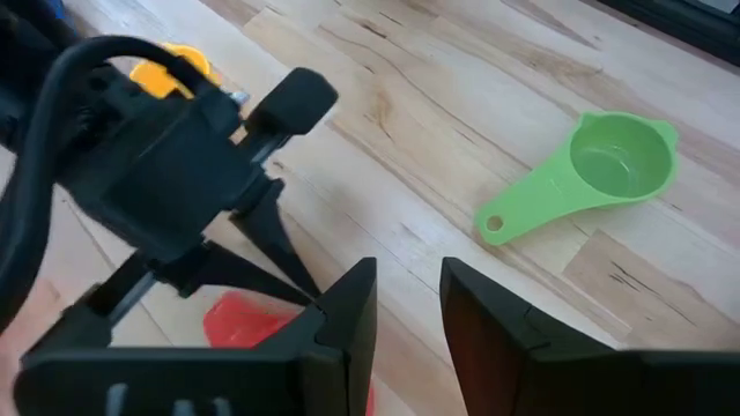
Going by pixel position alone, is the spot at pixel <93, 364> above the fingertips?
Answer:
no
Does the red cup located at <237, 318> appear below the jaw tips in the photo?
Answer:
yes
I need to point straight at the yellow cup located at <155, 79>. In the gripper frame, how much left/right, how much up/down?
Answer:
left: 20.2 cm, up: 5.0 cm
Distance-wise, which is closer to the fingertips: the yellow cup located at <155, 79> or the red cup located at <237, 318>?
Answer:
red cup
